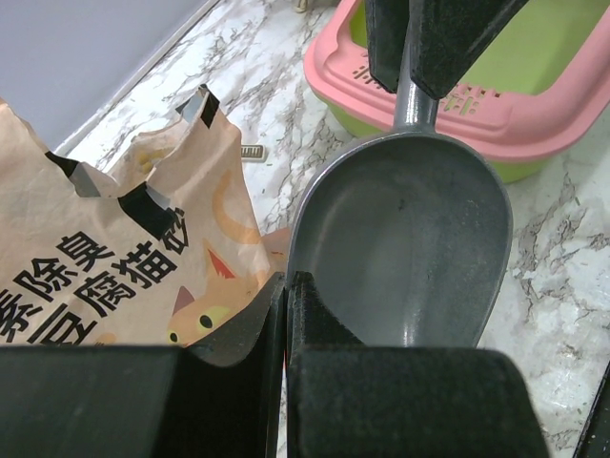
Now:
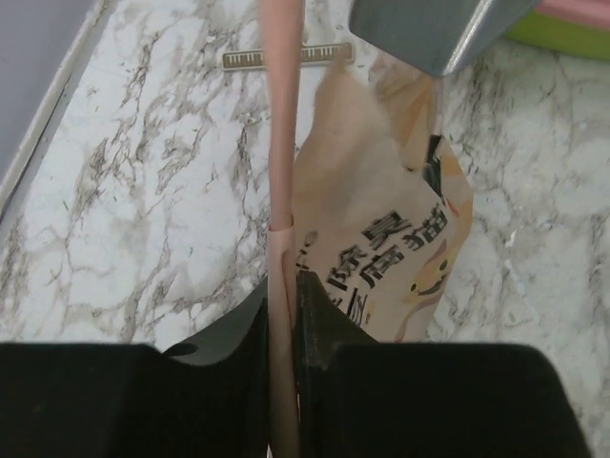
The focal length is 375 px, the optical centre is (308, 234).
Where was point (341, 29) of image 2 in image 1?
[264, 136]
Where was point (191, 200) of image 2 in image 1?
hidden
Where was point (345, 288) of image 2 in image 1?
[49, 299]
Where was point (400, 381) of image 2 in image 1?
on the gripper
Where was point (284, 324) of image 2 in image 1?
moved
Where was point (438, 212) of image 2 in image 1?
[144, 249]
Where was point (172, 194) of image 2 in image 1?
hidden
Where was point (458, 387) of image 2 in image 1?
on the gripper
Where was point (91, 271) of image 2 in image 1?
hidden
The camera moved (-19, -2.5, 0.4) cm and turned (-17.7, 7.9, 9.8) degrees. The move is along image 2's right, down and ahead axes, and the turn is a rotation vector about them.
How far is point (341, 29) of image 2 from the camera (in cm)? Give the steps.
In image 1: (264, 136)
Lens distortion: small
With the camera's turn undone = (264, 136) rotated by (17.7, -7.9, -9.8) degrees = (170, 7)
Shift in x = 170 - 341 = -171 px
Pixels from centre = 170 - 308 = -138 px
Depth = (focal length * move right - pixels from centre * move ahead) / shift = (375 * (-19) - (-138) * 0.4) / (-171) = (-7125 - (-55.2)) / (-171) = -7069.8 / (-171) = 41.3 cm
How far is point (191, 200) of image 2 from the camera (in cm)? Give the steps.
In image 1: hidden, so can't triangulate
Depth ≈ 41.1 cm
